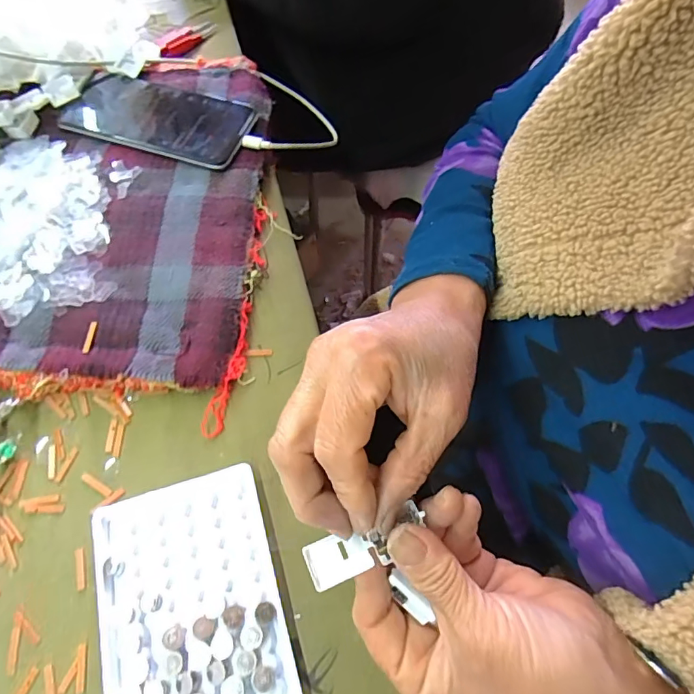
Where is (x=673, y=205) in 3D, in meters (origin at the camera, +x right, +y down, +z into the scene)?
(0.136, -0.059, 0.199)

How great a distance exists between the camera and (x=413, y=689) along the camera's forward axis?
0.207 m

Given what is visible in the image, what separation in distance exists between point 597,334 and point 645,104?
10.3 cm

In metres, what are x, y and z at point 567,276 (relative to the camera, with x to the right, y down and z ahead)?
(0.108, -0.034, 0.234)

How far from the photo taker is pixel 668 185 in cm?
20.2

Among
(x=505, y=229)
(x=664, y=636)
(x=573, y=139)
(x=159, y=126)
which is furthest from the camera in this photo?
(x=159, y=126)

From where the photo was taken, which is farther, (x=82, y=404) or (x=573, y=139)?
(x=82, y=404)

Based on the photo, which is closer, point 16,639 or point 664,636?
point 664,636

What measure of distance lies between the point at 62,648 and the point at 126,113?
1.309ft

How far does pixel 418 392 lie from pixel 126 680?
20.9 centimetres

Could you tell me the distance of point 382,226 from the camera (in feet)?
3.298

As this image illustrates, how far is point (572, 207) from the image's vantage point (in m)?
0.238

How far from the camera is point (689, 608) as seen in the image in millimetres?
176

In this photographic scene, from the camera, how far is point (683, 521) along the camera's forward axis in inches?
8.11

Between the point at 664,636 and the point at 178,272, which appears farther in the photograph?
the point at 178,272

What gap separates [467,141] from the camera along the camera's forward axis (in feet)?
1.134

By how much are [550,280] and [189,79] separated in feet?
1.278

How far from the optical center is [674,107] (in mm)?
200

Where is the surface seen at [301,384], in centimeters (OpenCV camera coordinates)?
(-1.9, 1.6, 20.5)

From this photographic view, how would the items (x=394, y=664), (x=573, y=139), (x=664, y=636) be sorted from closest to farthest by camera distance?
(x=664, y=636) → (x=394, y=664) → (x=573, y=139)

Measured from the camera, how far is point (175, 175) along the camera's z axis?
1.282ft

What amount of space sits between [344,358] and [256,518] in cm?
14.2

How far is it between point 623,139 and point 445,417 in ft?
0.502
